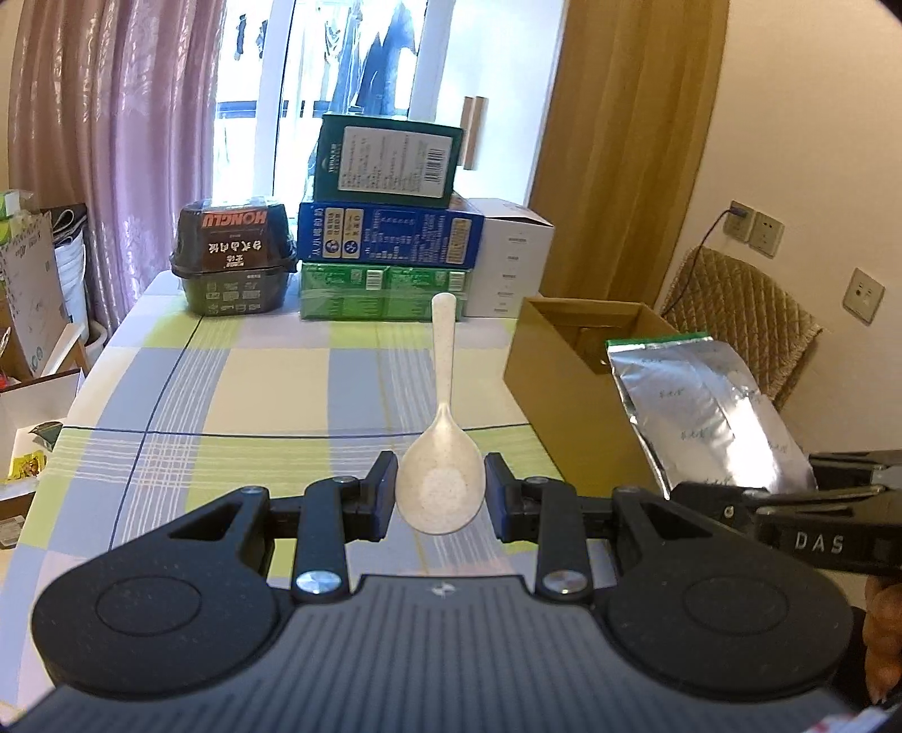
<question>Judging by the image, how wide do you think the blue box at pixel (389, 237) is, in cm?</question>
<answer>9.0</answer>
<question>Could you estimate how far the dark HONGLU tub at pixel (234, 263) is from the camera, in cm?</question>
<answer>55.7</answer>
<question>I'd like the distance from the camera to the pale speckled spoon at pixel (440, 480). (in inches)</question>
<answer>5.9</answer>
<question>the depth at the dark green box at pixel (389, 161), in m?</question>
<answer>0.542</answer>
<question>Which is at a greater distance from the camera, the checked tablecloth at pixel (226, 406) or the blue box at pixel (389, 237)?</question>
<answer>blue box</answer>
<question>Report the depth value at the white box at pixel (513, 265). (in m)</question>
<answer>0.702</answer>
